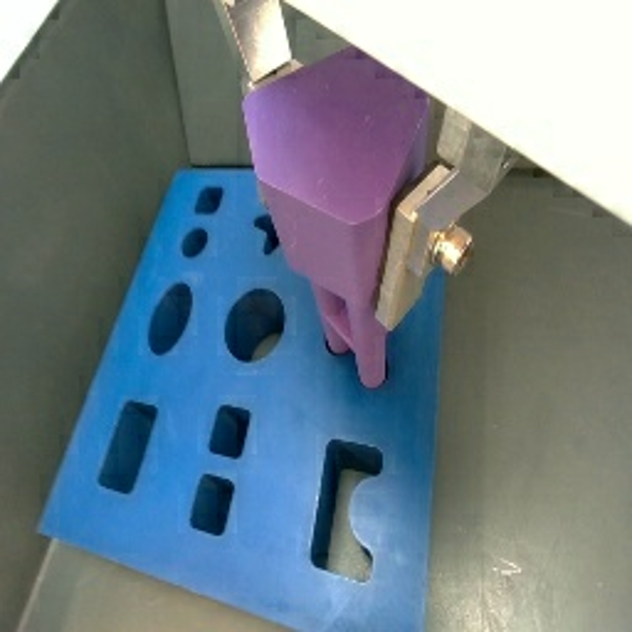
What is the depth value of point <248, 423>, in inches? It's roughly 10.1 inches from the lens.
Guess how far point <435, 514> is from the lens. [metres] 0.239 metres, roughly.
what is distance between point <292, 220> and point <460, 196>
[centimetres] Roughly 5.4 centimetres.
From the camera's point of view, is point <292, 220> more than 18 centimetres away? no
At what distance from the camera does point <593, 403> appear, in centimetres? The camera is 24.4 centimetres from point <593, 403>.
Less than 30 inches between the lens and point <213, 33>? yes
